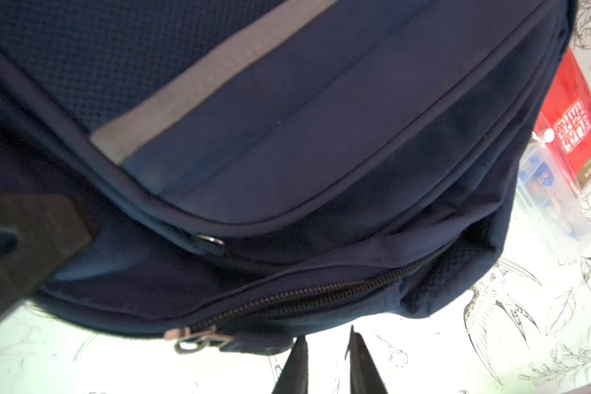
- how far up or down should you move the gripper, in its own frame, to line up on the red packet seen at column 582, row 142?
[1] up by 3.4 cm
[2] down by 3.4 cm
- 1
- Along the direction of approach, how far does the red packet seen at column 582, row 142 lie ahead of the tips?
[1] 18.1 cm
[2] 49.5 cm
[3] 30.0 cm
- 1
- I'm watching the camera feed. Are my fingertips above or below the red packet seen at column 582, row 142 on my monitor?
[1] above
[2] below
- 2
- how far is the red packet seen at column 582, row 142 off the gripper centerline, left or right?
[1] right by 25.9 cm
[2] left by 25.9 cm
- 1
